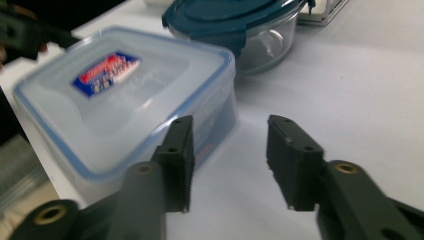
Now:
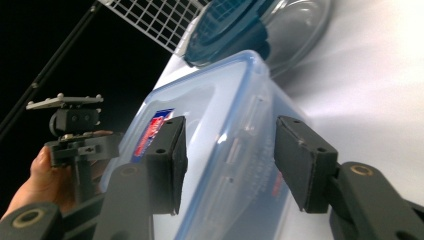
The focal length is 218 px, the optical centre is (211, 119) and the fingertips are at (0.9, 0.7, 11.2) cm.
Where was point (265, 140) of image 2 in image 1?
[209, 121]
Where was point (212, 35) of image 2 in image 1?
[200, 14]
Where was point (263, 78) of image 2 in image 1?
[230, 78]
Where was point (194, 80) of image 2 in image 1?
[169, 45]
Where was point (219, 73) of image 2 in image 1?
[197, 54]
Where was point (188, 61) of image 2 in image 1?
[165, 20]
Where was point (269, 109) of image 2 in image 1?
[223, 101]
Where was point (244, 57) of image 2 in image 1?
[224, 55]
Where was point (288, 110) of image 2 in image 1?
[230, 108]
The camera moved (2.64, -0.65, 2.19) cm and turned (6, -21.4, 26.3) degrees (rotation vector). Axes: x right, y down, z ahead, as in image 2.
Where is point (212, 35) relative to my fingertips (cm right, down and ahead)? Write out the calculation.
Same point in image 1: (200, 14)
Lens distortion: small
Corrected for the turn = (200, 14) rotated by (-6, 21.4, -26.3) degrees = (239, 36)
Shift in x = 239 − 212 = 27 px
Pixels from centre = 239 − 211 = 28 px
Depth = (focal length × move right − pixels from centre × move ahead) ÷ shift = (218 × 2.64 − 28 × 2.19) ÷ 27 = (575.52 − 61.32) ÷ 27 = 514.2 ÷ 27 = 19.0 cm
Right of the camera = (x − centre x) × depth ÷ focal length = (212 − 211) × 19.0 ÷ 218 = 0.1 cm
Down from the camera = (y − centre y) × depth ÷ focal length = (35 − 119) × 19.0 ÷ 218 = -7.3 cm
From the fingertips = (right, down, depth) − fingertips = (0.1, -7.3, 19.0) − (0.9, 0.7, 11.2) = (-0.8, -8.0, 7.8) cm
Between the fingers? no
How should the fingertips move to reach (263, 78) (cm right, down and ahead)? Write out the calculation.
Same point in image 1: (230, 78)
Lens distortion: small
Corrected for the turn = (230, 78) rotated by (-6, 21.4, -26.3) degrees = (297, 74)
Shift in x = 297 − 263 = 34 px
Pixels from centre = 297 − 211 = 86 px
Depth = (focal length × move right − pixels from centre × move ahead) ÷ shift = (218 × 2.64 − 86 × 2.19) ÷ 34 = (575.52 − 188.34) ÷ 34 = 387.18 ÷ 34 = 11.4 cm
Right of the camera = (x − centre x) × depth ÷ focal length = (263 − 211) × 11.4 ÷ 218 = 2.7 cm
Down from the camera = (y − centre y) × depth ÷ focal length = (78 − 119) × 11.4 ÷ 218 = -2.1 cm
From the fingertips = (right, down, depth) − fingertips = (2.7, -2.1, 11.4) − (0.9, 0.7, 11.2) = (1.8, -2.8, 0.2) cm
Between the fingers? no
